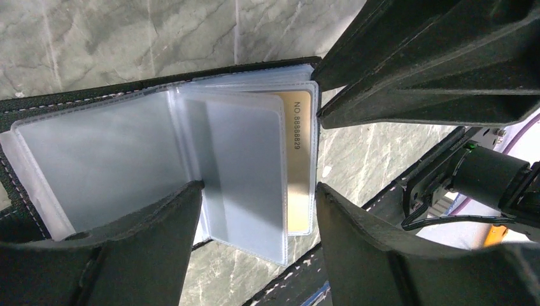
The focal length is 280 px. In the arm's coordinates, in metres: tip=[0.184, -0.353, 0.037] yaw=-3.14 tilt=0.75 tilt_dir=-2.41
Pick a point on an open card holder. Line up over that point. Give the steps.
Open card holder: at (127, 86)
Spot straight below the gripper: (258, 186)
Gap right in the image: about -0.051 m
Gap up in the image: about 0.055 m
Image right, in the arm's axes = (cos(yaw), sin(yaw)) = (cos(-3.14), sin(-3.14)) = (-1.000, -0.002)
Image up, in the arm's axes = (-sin(yaw), cos(yaw)) = (0.002, -1.000)
Move = gap right * image right + gap up * image up = -0.051 * (-1.000, -0.002) + 0.055 * (0.002, -1.000) = (0.051, -0.055) m
Goal = tip + move = (0.184, -0.353) + (0.051, -0.055) = (0.235, -0.408) m
Distance to move = sqrt(0.051^2 + (-0.055)^2) = 0.075 m
Already lined up (within 0.02 m)? 0.075 >= 0.02, so no
